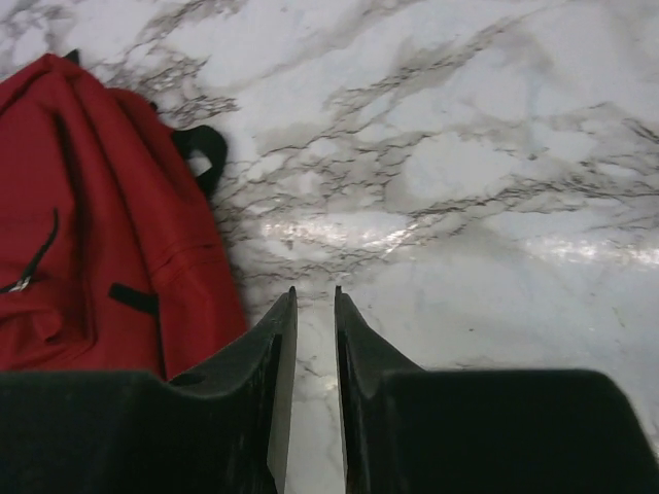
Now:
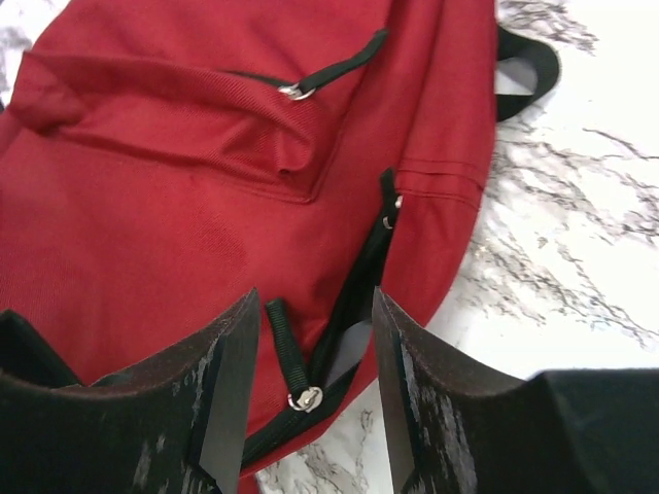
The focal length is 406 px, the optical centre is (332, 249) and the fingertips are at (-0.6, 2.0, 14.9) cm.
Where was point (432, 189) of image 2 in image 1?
[174, 271]
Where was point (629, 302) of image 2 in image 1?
[358, 240]
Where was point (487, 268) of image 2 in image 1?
[272, 287]
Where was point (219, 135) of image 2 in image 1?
[6, 344]
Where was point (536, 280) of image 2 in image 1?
[304, 271]
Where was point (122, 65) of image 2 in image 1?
out of view
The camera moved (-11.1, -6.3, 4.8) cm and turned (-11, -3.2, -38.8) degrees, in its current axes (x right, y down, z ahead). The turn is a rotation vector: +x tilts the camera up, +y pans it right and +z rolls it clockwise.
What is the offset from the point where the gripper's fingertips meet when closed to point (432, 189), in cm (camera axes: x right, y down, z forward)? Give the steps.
Same point in image 1: (174, 271)
Lens distortion: small
Corrected for the turn = (174, 271) rotated by (11, 3.2, 38.8) degrees = (240, 100)
Parallax in x = 240 − 432 = -192 px
Pixels from centre = 240 − 332 = -92 px
Depth = (focal length × move right − pixels from centre × move ahead) / parallax = (406 × (-11.1) − (-92) × 4.8) / (-192) = (-4506.6 − (-441.6)) / (-192) = -4065 / (-192) = 21.2 cm
Right of the camera = (x − centre x) × depth / focal length = (432 − 332) × 21.2 / 406 = 5.2 cm
Down from the camera = (y − centre y) × depth / focal length = (189 − 249) × 21.2 / 406 = -3.1 cm
Offset = (right, down, depth) − fingertips = (5.2, -3.1, 21.2) − (-0.6, 2.0, 14.9) = (5.8, -5.1, 6.3) cm
If I closed now, would that point be between the fingertips? no
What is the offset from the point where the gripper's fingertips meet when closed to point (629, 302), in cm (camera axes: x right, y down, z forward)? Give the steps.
Same point in image 1: (358, 240)
Lens distortion: small
Corrected for the turn = (358, 240) rotated by (11, 3.2, 38.8) degrees = (406, 193)
Parallax in x = 406 − 629 = -223 px
Pixels from centre = 406 − 332 = 74 px
Depth = (focal length × move right − pixels from centre × move ahead) / parallax = (406 × (-11.1) − 74 × 4.8) / (-223) = (-4506.6 − 355.2) / (-223) = -4861.8 / (-223) = 21.8 cm
Right of the camera ≈ 16.2 cm
Down from the camera ≈ 2.9 cm
Offset = (right, down, depth) − fingertips = (16.2, 2.9, 21.8) − (-0.6, 2.0, 14.9) = (16.8, 0.9, 6.9) cm
If I closed now, would that point be between the fingertips? no
